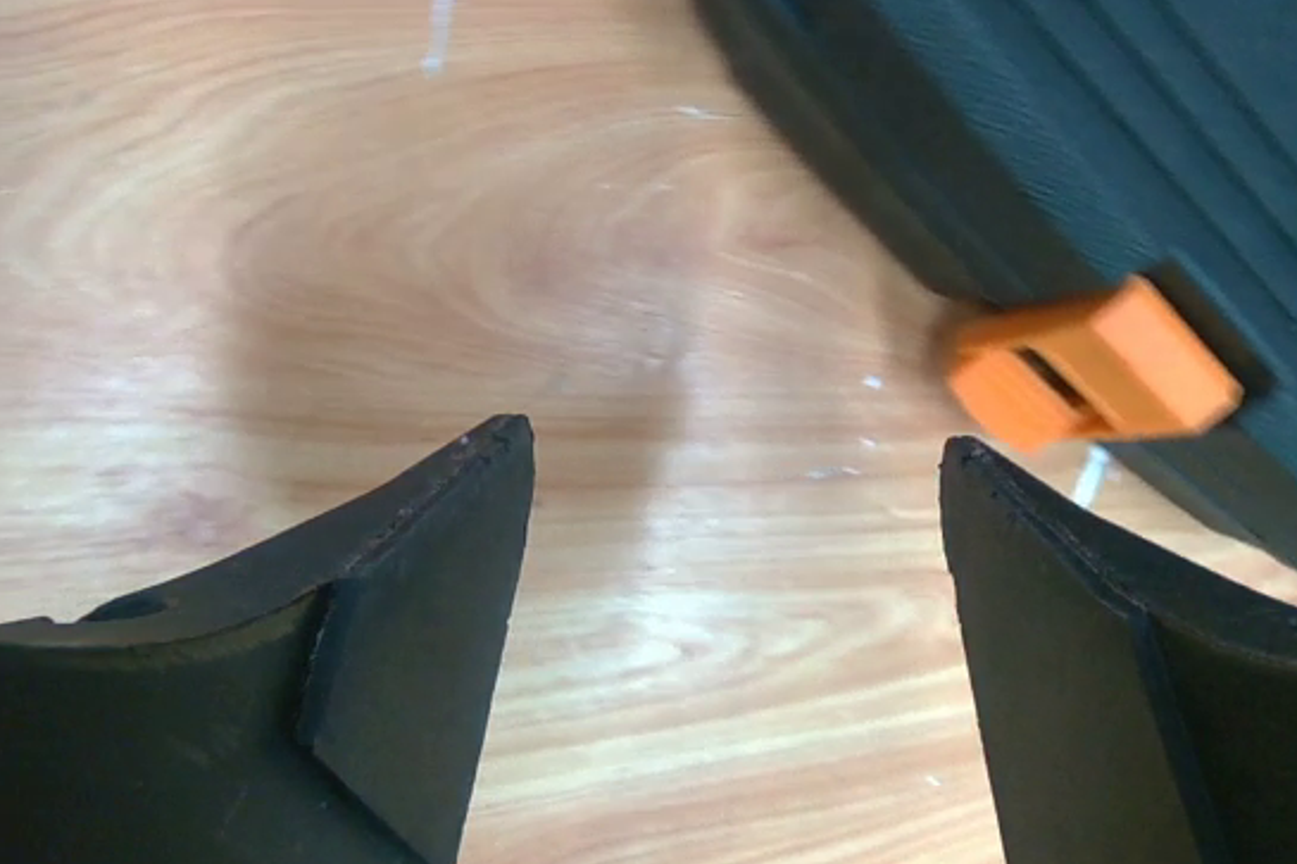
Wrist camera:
Estimate the orange latch at column 1112, row 365's real width, not how big it looks in the image.

Approximately 5.3 centimeters

Tell me how far it is between the tool case at column 1117, row 29 and the orange latch at column 1112, row 365.

Approximately 6.4 centimeters

